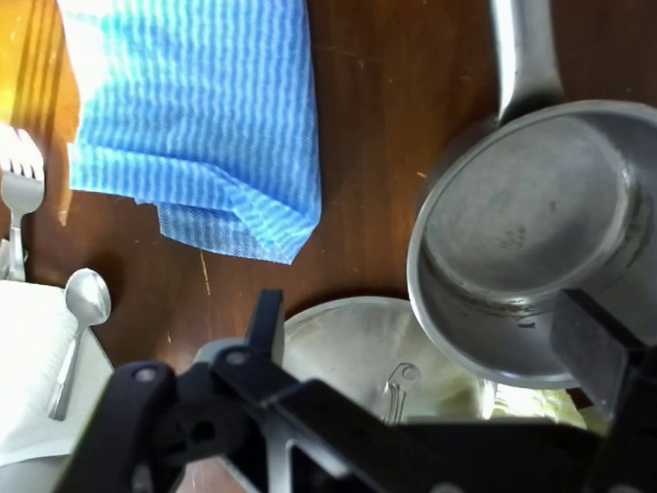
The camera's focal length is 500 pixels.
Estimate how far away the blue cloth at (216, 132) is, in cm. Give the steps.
True span ≈ 14.2 cm
Opposite edges: (79, 132), (317, 132)
Span in the image = 317 - 79 = 238 px
Distance from the camera = focal length · true span / span in the image = 500 · 14.2 / 238 = 29.8 cm
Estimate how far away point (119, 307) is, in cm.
36.5
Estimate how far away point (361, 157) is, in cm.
31.1
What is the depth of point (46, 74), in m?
0.300
